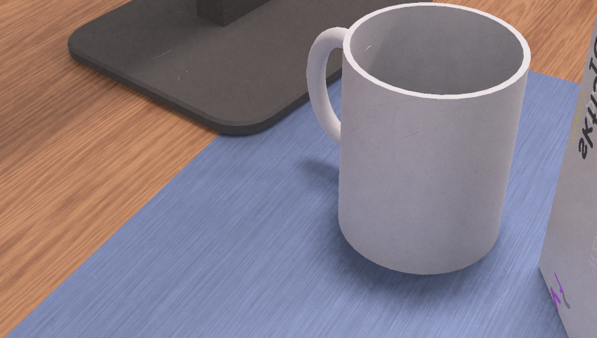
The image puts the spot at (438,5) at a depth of 41.6 centimetres.
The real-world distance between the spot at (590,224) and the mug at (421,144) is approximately 7.6 centimetres.
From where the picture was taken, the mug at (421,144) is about 37.0 centimetres away.
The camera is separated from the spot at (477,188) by 39.0 centimetres.
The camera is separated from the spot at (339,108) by 52.8 centimetres.
